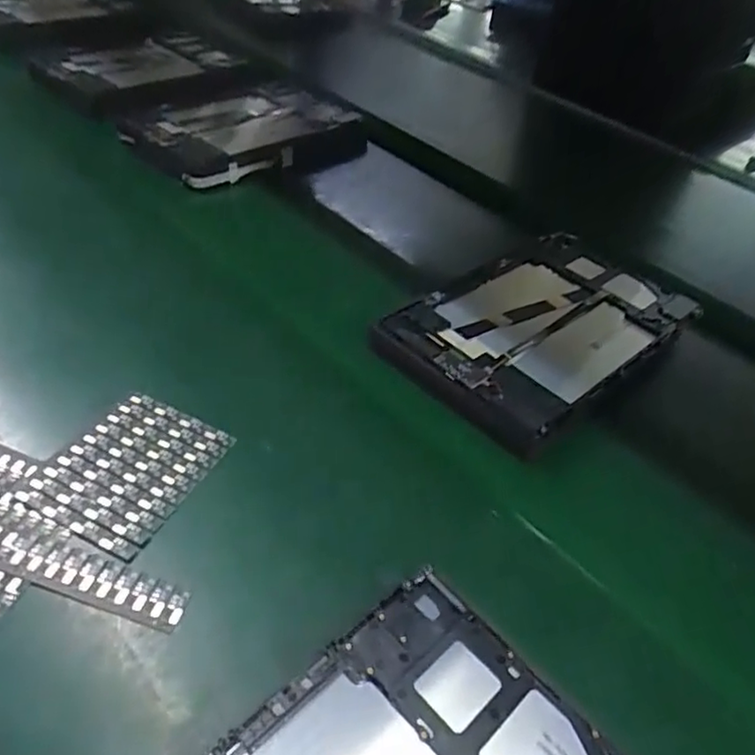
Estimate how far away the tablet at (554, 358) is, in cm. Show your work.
Opposite edges: (371, 339), (699, 306)
True size ≈ 26.0 cm
Size in the image = √((699 − 371)² + (339 − 306)²) = 330 px
Focal length ≈ 640 px
Depth = focal length × true size / size in the image = 640 × 26.0 / 330 = 50.4 cm
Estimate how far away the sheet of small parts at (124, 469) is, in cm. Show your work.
Opposite edges: (179, 410), (73, 534)
True size ≈ 9.6 cm
Size in the image = √((179 − 73)² + (534 − 410)²) = 163 px
Depth = focal length × true size / size in the image = 640 × 9.6 / 163 = 37.7 cm
